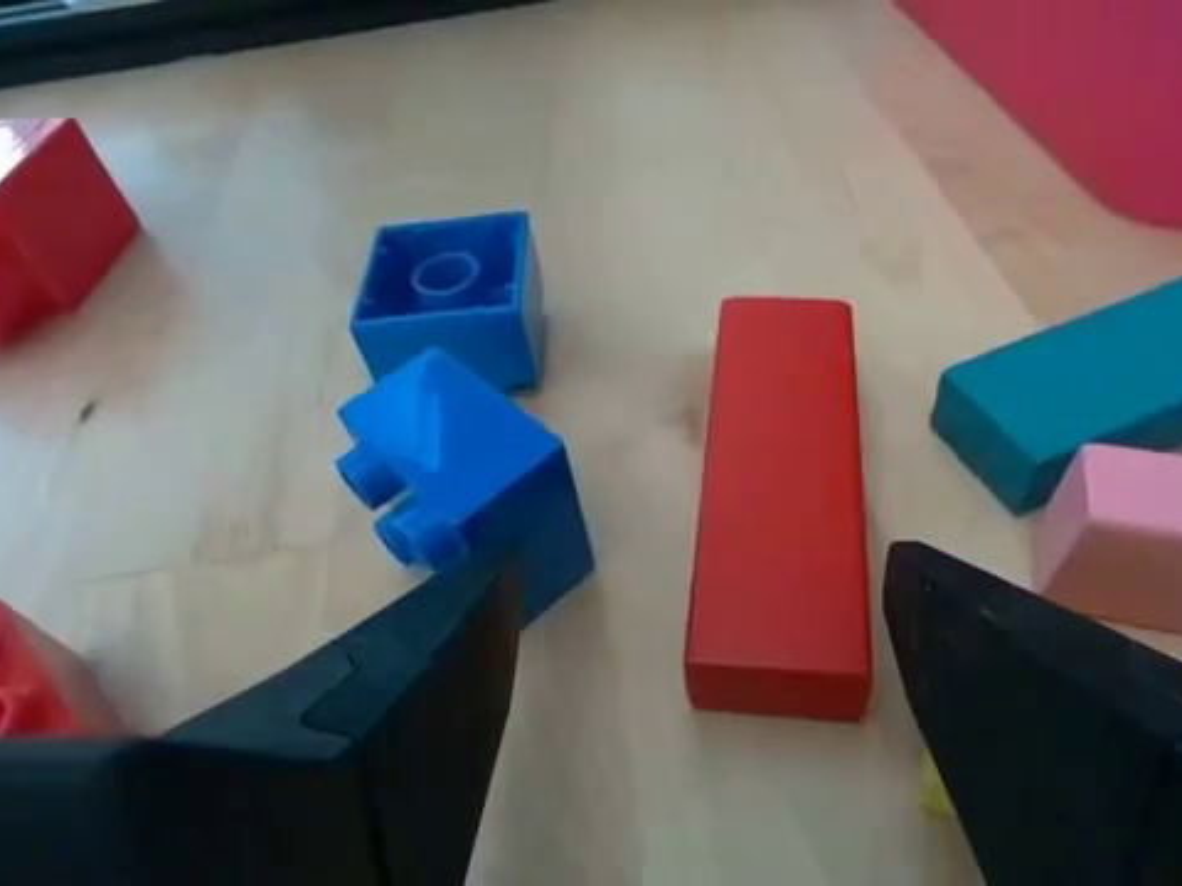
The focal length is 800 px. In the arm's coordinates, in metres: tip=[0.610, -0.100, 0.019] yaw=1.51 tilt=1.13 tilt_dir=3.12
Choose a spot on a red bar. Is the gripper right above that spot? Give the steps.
Red bar: pixel (779, 500)
Going straight down, the gripper lands at: (703, 599)
Offset right in the picture ~ 0.012 m
Offset up in the picture ~ 0.016 m
Picture right, in the arm's axes = (cos(yaw), sin(yaw)) = (cos(1.51), sin(1.51)) = (0.061, 0.998)
Picture up, in the arm's axes = (-sin(yaw), cos(yaw)) = (-0.998, 0.061)
Move = offset right * picture right + offset up * picture up = 0.012 * (0.061, 0.998) + 0.016 * (-0.998, 0.061) = (-0.015, 0.013) m
Target = tip + move = (0.610, -0.100) + (-0.015, 0.013) = (0.595, -0.087) m
Length of the move = sqrt((-0.015)**2 + 0.013**2) = 0.01985 m
Lined up (within 0.02 m)? 0.01985 < 0.02, so yes
